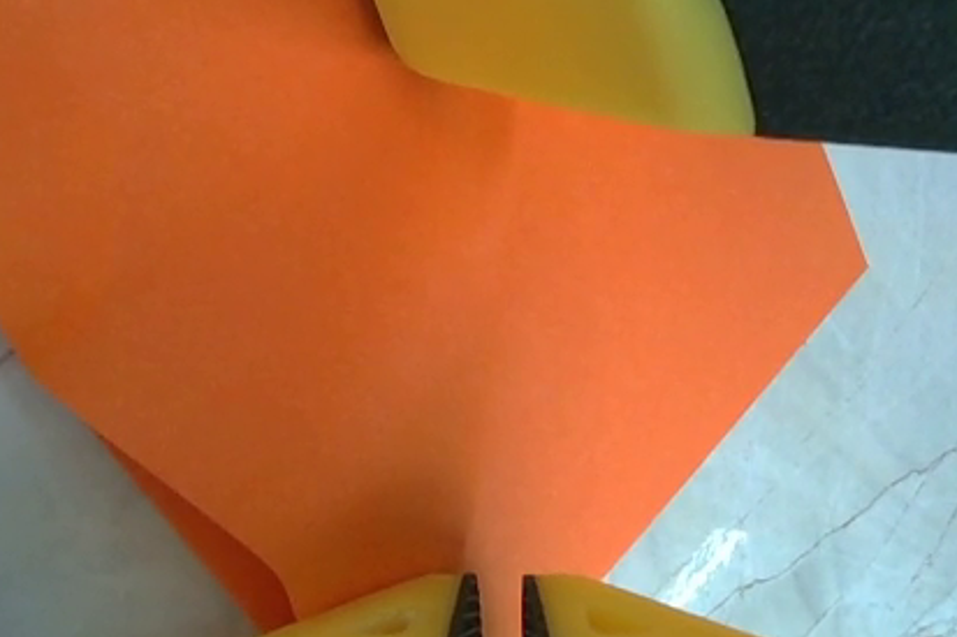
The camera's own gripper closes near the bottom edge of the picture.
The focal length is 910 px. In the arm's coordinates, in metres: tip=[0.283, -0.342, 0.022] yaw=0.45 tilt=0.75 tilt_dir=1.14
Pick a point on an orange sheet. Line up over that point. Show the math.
Orange sheet: at (413, 325)
Where the gripper would land: (473, 608)
Offset right in the image ≈ -0.008 m
Offset up in the image ≈ 0.030 m
Image right, in the arm's axes = (cos(yaw), sin(yaw)) = (cos(0.45), sin(0.45)) = (0.900, 0.435)
Image up, in the arm's axes = (-sin(yaw), cos(yaw)) = (-0.435, 0.900)
Move = offset right × image right + offset up × image up = -0.008 × (0.900, 0.435) + 0.030 × (-0.435, 0.900) = (-0.020, 0.024) m
New position = tip + move = (0.283, -0.342) + (-0.020, 0.024) = (0.263, -0.318) m
Distance to move = √((-0.020)² + 0.024²) = 0.031 m
Lined up before moving (within 0.02 m)? 0.031 ≥ 0.02, so no
